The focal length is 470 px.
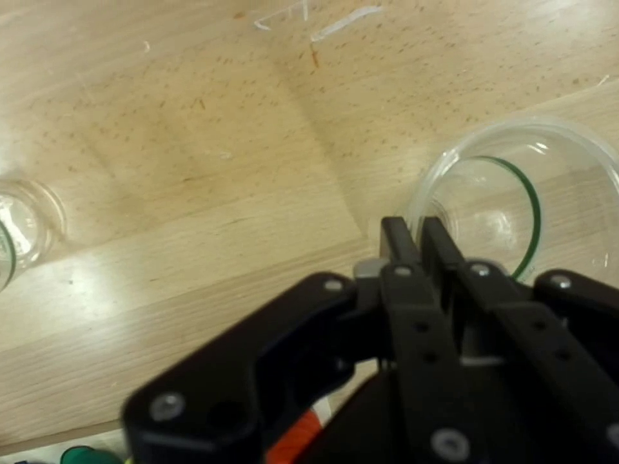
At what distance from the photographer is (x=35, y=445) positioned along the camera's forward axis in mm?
295

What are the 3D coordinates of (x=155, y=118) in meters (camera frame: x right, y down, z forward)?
(-0.085, -0.063, 0.269)

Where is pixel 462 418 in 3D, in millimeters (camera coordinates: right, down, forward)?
(23, 28, 69)

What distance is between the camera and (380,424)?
3.13 inches

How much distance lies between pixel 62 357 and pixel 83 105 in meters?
0.149

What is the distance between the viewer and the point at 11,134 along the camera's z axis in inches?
10.80

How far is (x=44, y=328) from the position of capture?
0.291m

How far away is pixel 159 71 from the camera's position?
10.45 inches

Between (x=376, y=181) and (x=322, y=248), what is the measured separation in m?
0.050

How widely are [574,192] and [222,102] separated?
0.204 meters

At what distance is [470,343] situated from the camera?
116mm

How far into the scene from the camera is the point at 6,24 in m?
0.266

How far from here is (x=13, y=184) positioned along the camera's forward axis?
27.7 centimetres

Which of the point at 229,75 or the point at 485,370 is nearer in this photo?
the point at 485,370

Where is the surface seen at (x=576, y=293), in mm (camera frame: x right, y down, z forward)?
(65, 15, 111)

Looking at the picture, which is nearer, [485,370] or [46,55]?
[485,370]

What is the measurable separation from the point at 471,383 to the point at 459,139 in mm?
203

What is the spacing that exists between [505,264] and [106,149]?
0.234 metres

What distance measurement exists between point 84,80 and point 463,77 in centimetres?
20.9

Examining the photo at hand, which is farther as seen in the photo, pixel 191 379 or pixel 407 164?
pixel 407 164

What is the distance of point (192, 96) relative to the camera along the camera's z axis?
0.266 m
